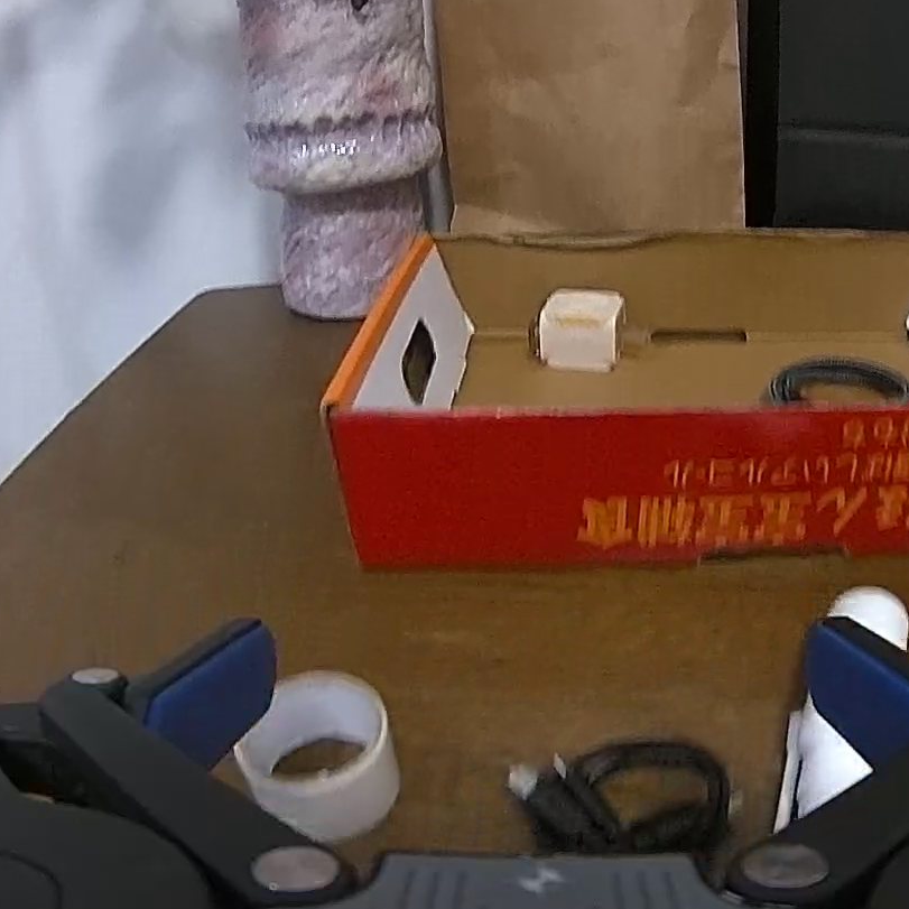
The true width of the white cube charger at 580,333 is 4.8 centimeters.
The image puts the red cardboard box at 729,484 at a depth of 29.1 centimeters.
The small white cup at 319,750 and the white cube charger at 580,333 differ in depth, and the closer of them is the small white cup.
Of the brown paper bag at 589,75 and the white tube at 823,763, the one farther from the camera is the brown paper bag.
